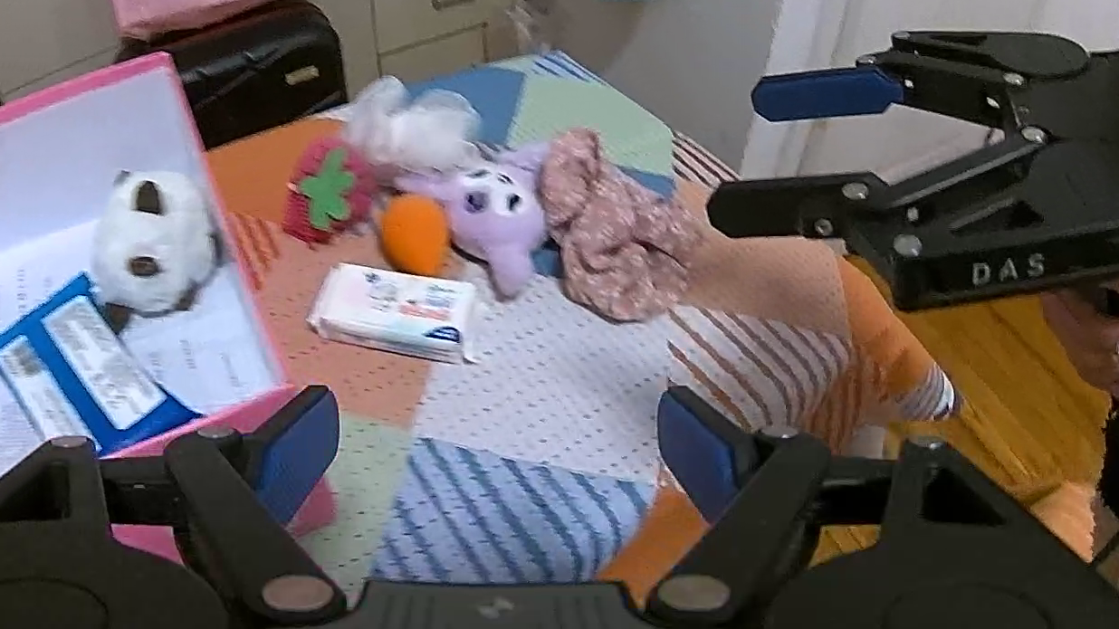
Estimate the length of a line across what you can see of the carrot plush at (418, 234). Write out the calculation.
Real size ≈ 4.1 cm
Edge pixels: (380, 230), (450, 239)
Size in the image = √((450 − 380)² + (239 − 230)²) = 71 px
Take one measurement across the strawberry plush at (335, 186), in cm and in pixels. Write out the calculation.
Real size ≈ 6.4 cm
Edge pixels: (307, 243), (354, 149)
Size in the image = √((354 − 307)² + (243 − 149)²) = 105 px
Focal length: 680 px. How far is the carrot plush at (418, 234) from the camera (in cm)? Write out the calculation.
Distance = focal length × real size / size in the image = 680 × 4.1 / 71 = 39.3 cm
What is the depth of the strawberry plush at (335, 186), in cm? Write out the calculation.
Distance = focal length × real size / size in the image = 680 × 6.4 / 105 = 41.4 cm
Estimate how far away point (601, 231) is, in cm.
36.5
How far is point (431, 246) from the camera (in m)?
0.383
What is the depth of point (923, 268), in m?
0.136
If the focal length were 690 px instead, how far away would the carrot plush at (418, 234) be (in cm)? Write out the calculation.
Distance = focal length × real size / size in the image = 690 × 4.1 / 71 = 39.8 cm
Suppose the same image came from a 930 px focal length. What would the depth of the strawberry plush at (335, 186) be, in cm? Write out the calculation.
Distance = focal length × real size / size in the image = 930 × 6.4 / 105 = 56.7 cm
